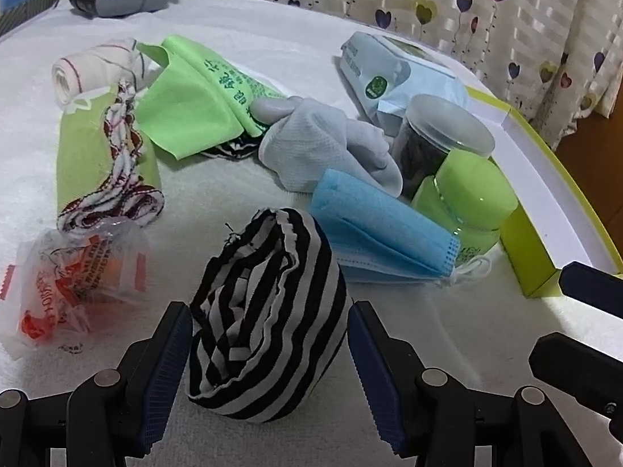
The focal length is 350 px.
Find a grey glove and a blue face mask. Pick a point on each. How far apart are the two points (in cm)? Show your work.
Grey glove: at (320, 152), depth ~ 19.1 cm
Blue face mask: at (376, 231), depth ~ 16.5 cm
Offset in the image plane ~ 4.9 cm
Depth offset = 19.1 - 16.5 = 2.6 cm
Total distance = sqrt(offset in the image plane**2 + depth offset**2) = sqrt(4.9**2 + 2.6**2) = 5.5 cm
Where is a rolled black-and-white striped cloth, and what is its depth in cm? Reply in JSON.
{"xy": [268, 317], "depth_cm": 11.7}
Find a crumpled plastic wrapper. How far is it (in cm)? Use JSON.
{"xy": [69, 282], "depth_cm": 11.8}
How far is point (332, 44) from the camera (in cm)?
43.5
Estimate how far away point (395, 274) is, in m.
0.167
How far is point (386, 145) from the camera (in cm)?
18.9
